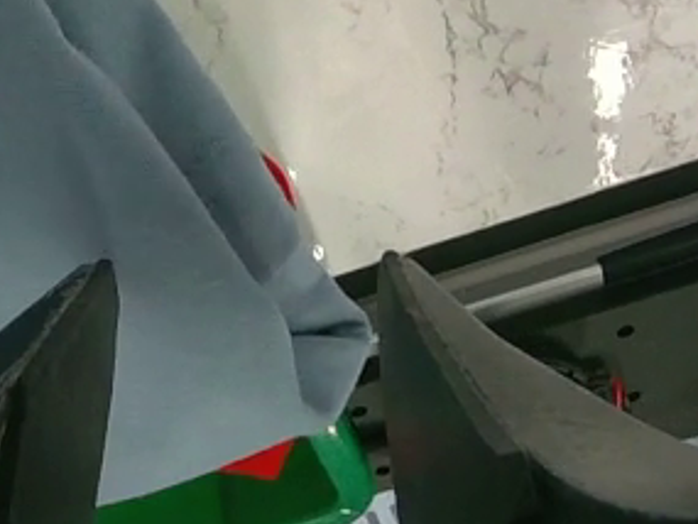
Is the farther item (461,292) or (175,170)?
(461,292)

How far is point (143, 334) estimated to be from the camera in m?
0.169

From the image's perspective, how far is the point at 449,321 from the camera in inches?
4.66

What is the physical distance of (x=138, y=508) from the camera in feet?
1.077

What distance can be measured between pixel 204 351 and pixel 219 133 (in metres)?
0.040

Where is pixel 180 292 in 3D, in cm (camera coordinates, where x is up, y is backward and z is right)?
(-0.5, -16.3, -2.9)

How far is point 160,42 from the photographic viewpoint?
0.149 meters

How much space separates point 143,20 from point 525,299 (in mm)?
232

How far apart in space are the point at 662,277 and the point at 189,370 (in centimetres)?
22.9

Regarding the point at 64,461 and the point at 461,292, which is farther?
the point at 461,292

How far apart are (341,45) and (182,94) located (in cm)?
12.2

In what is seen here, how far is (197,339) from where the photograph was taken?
16.9 centimetres

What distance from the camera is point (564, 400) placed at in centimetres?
9.5

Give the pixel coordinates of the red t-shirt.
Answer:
[255, 464]

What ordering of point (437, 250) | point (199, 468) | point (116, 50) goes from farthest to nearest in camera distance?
1. point (437, 250)
2. point (199, 468)
3. point (116, 50)

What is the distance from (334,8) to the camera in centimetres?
25.8

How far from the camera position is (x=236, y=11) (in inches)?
9.93

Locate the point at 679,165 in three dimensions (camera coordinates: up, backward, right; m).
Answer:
(0.033, -0.326, 0.108)
